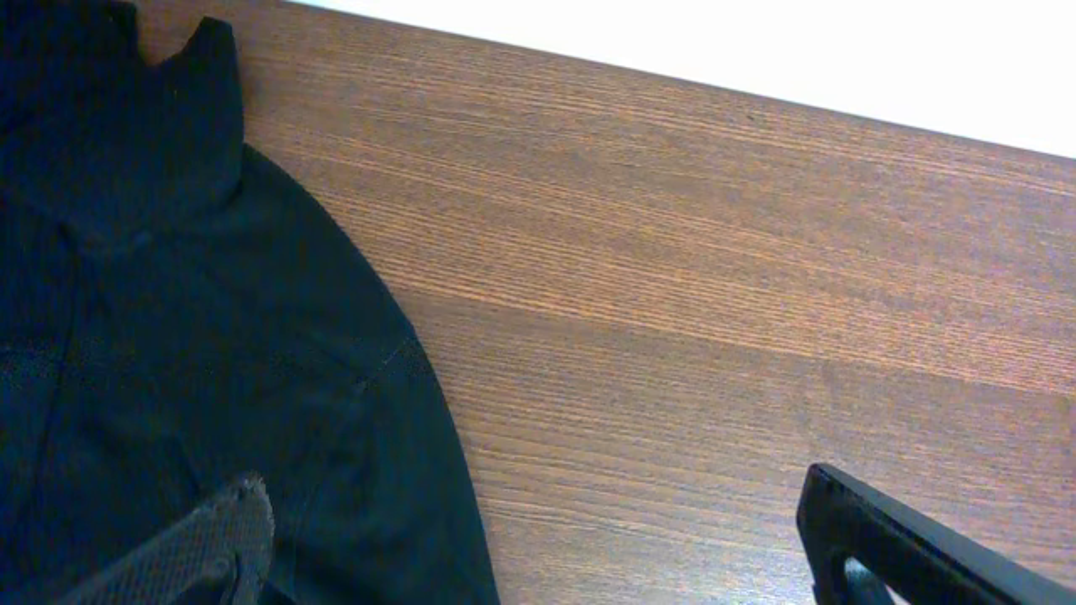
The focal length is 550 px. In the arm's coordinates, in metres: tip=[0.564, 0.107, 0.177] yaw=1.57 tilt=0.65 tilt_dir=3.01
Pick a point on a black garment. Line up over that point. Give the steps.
Black garment: pixel (168, 336)
Going straight down, the gripper lands at: (500, 437)
Error right in the picture ≈ -0.158 m
Error up in the picture ≈ 0.046 m
Picture right, in the arm's axes = (cos(yaw), sin(yaw)) = (cos(1.57), sin(1.57)) = (0.001, 1.000)
Picture up, in the arm's axes = (-sin(yaw), cos(yaw)) = (-1.000, 0.001)
Move = error right * picture right + error up * picture up = -0.158 * (0.001, 1.000) + 0.046 * (-1.000, 0.001) = (-0.046, -0.158) m
Goal = tip + move = (0.564, 0.107) + (-0.046, -0.158) = (0.518, -0.051) m
Length of the move = sqrt((-0.046)^2 + (-0.158)^2) = 0.165 m
Lined up already (within 0.02 m)? 0.165 >= 0.02, so no
